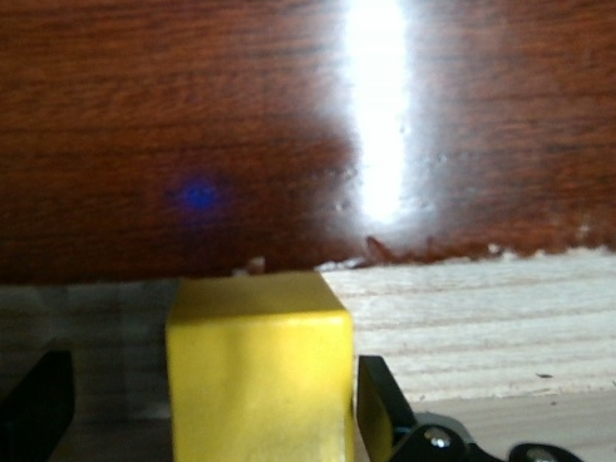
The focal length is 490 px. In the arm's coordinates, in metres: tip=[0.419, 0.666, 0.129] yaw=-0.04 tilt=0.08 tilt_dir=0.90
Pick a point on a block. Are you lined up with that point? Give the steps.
Block: at (259, 377)
Where the gripper would land: (219, 367)
Error right in the image ~ 0.011 m
Error up in the image ~ 0.010 m (measured parallel to the ground, though from here the point appears below the landing spot)
Image right, in the arm's axes = (cos(yaw), sin(yaw)) = (cos(-0.04), sin(-0.04)) = (0.999, -0.040)
Image up, in the arm's axes = (-sin(yaw), cos(yaw)) = (0.040, 0.999)
Move = error right * image right + error up * image up = 0.011 * (0.999, -0.040) + 0.010 * (0.040, 0.999) = (0.011, 0.010) m
Goal = tip + move = (0.419, 0.666) + (0.011, 0.010) = (0.430, 0.676) m
Distance to move = sqrt(0.011**2 + 0.010**2) = 0.015 m
Lined up (within 0.02 m)? 0.015 < 0.02, so yes
